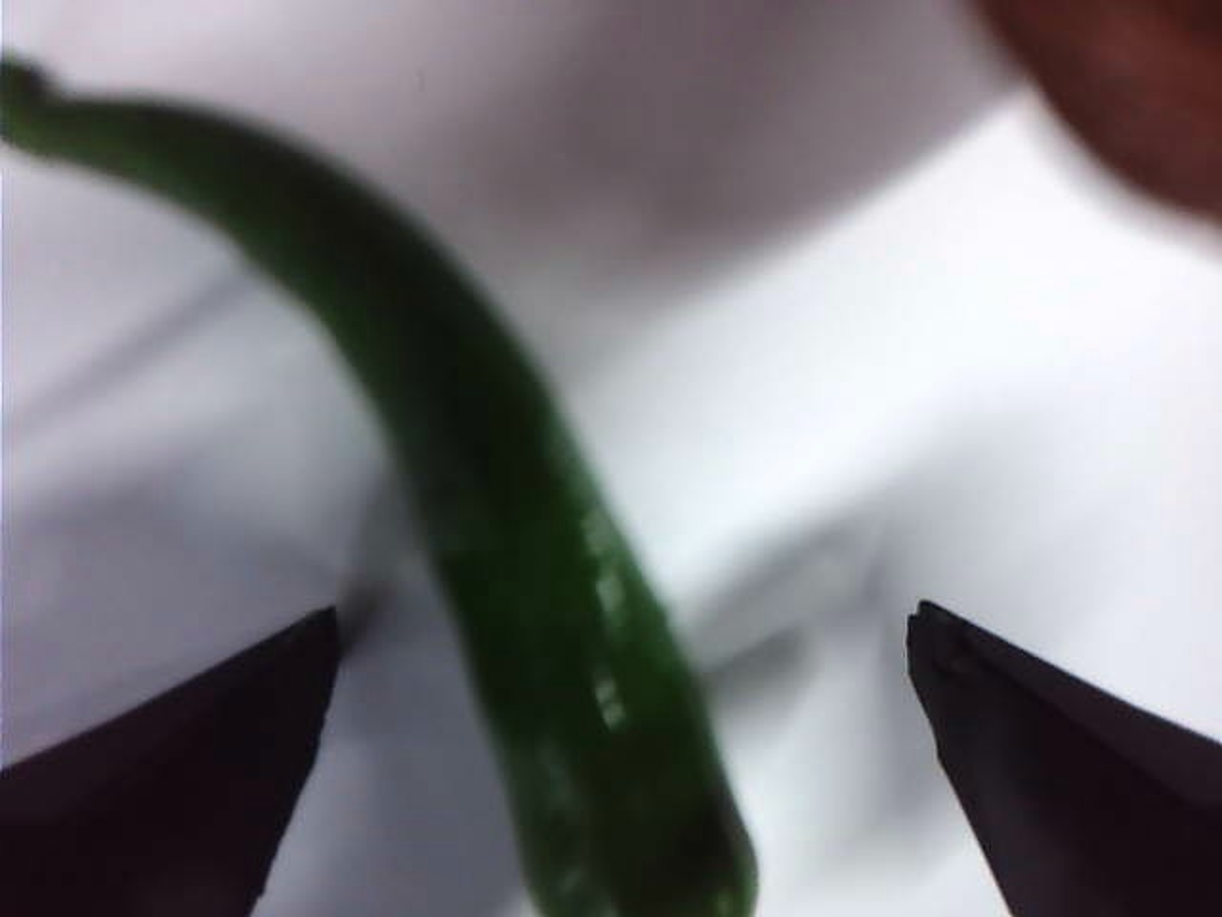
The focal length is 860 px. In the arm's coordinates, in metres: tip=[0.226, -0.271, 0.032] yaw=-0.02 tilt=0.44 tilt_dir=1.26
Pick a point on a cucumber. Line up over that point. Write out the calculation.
Cucumber: at (518, 554)
Spot straight below the gripper: (625, 635)
Error right in the image ≈ -0.016 m
Error up in the image ≈ 0.014 m
Image right, in the arm's axes = (cos(yaw), sin(yaw)) = (cos(-0.02), sin(-0.02)) = (1.000, -0.020)
Image up, in the arm's axes = (-sin(yaw), cos(yaw)) = (0.020, 1.000)
Move = error right × image right + error up × image up = -0.016 × (1.000, -0.020) + 0.014 × (0.020, 1.000) = (-0.016, 0.014) m
New position = tip + move = (0.226, -0.271) + (-0.016, 0.014) = (0.210, -0.257) m
Length of the move = √((-0.016)² + 0.014²) = 0.021 m
Already lined up (within 0.02 m)? 0.021 ≥ 0.02, so no
